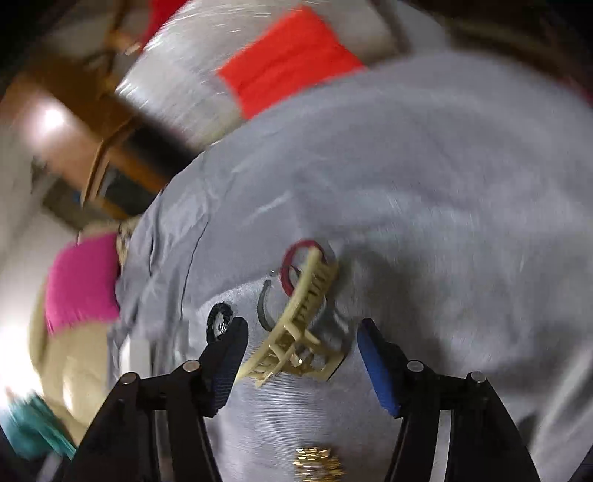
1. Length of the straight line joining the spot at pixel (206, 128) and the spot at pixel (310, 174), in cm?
82 cm
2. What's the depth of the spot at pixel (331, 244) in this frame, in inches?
That's 7 in.
